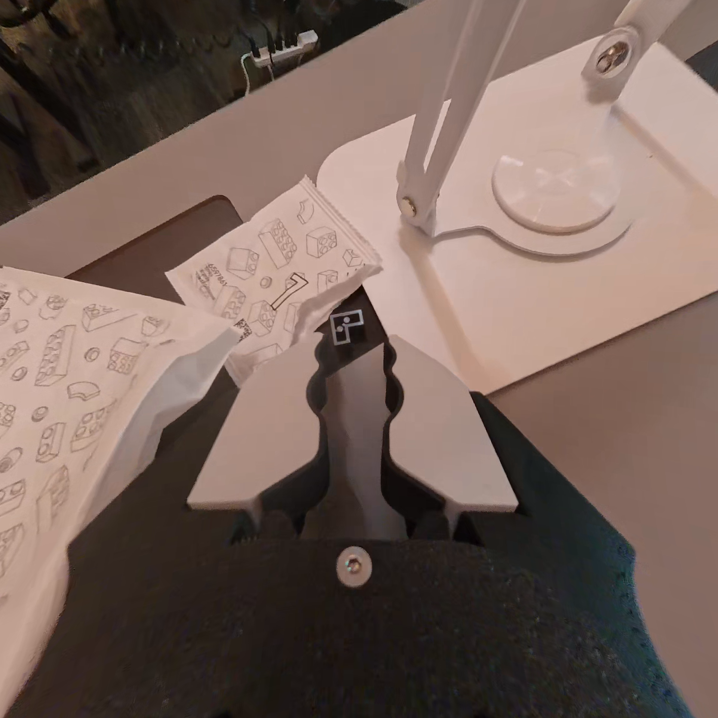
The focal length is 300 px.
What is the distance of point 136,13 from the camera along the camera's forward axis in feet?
4.374

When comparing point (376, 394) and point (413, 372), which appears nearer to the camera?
point (413, 372)

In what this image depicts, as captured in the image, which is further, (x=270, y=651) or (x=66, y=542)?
(x=66, y=542)

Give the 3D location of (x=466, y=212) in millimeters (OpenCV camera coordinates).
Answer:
(58, -78, 162)

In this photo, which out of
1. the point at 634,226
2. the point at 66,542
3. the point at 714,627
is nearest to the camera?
the point at 66,542

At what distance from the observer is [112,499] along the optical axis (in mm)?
101

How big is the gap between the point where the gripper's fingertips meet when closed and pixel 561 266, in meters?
0.112

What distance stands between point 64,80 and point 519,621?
2139 millimetres

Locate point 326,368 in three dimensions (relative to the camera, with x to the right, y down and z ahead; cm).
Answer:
(-1.7, 0.5, 15.5)

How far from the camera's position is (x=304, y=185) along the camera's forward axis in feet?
0.568

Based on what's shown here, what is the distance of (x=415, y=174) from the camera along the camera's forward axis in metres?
0.130

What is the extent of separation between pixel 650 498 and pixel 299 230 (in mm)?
207

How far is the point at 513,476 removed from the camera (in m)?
0.069

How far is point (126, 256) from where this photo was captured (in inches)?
7.16

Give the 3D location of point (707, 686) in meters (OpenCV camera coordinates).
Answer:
(0.129, 0.121, 0.111)

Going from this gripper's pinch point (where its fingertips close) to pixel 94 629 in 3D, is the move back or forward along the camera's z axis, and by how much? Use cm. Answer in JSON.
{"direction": "back", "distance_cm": 9.9}

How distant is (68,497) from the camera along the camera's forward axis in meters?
0.106

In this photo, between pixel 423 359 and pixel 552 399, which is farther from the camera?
pixel 552 399

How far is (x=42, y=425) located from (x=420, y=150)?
196mm

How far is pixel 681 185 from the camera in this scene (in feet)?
0.519

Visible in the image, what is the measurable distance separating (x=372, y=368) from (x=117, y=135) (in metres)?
1.643

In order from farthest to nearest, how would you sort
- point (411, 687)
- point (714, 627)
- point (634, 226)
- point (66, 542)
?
point (634, 226) > point (714, 627) > point (66, 542) > point (411, 687)

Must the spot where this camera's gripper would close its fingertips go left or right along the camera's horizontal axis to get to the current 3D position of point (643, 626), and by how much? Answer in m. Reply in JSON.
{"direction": "right", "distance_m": 0.046}

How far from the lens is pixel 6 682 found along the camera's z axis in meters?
0.081

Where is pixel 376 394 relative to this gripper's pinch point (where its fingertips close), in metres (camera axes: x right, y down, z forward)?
(0.010, 0.027, 0.006)

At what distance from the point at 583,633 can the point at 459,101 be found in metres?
0.127

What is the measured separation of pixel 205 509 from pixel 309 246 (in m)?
0.137
